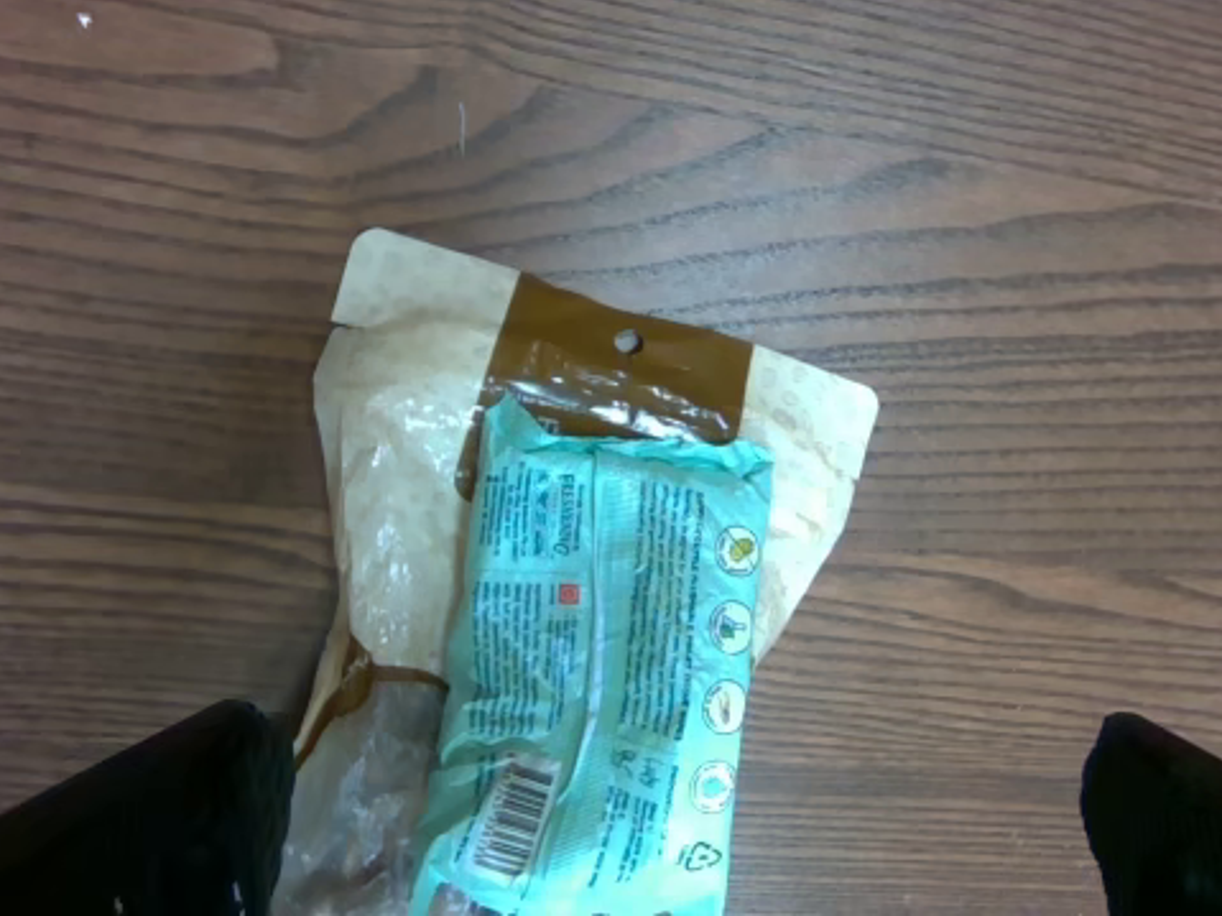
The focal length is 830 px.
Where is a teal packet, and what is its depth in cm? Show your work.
Location: (575, 825)
Endpoints: (451, 655), (745, 689)
Size in pixels = √((745 - 451)² + (689 - 655)²) = 296 px
Actual size ≈ 7.2 cm
Distance = focal length × actual size / size in pixels = 830 × 7.2 / 296 = 20.2 cm
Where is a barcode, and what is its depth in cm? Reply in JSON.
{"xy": [516, 802], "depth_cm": 19.7}
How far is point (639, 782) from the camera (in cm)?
19.7
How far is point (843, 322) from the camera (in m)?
0.246
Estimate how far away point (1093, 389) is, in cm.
26.3
